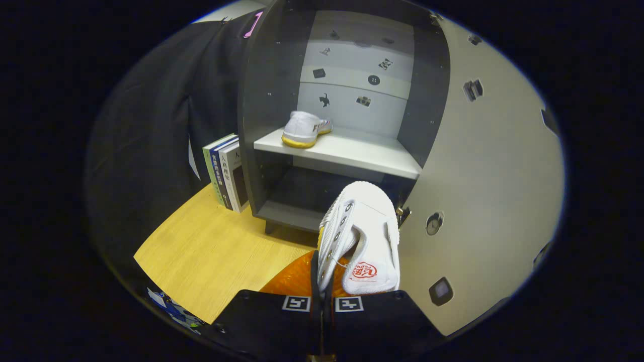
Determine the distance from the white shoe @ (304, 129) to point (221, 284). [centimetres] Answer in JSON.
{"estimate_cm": 47.3}

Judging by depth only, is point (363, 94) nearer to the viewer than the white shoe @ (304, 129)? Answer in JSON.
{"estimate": false}

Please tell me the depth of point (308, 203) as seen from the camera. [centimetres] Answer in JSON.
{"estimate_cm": 45.7}

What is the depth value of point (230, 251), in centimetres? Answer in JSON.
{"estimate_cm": 38.9}

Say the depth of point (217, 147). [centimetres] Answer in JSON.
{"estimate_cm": 38.8}

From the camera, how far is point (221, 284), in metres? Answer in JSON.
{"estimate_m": 0.290}

